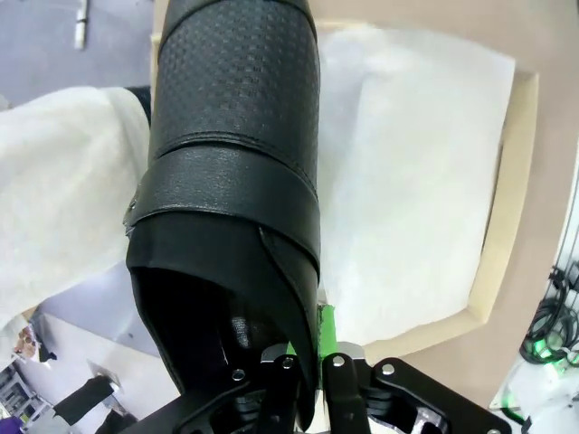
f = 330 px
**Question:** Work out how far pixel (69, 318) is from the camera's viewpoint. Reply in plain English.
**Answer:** Roughly 2.34 metres.

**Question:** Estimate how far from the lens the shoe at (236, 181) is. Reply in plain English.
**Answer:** It's 0.09 metres away.

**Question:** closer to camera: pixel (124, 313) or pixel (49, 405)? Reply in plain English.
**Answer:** Pixel (124, 313), by the look of it.

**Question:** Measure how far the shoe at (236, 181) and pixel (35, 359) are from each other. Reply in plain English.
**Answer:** Somewhere around 3.51 metres.

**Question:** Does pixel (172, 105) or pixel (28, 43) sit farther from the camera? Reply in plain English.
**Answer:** Pixel (28, 43) is more distant.

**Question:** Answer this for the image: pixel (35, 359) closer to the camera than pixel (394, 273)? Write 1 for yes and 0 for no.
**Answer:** 0

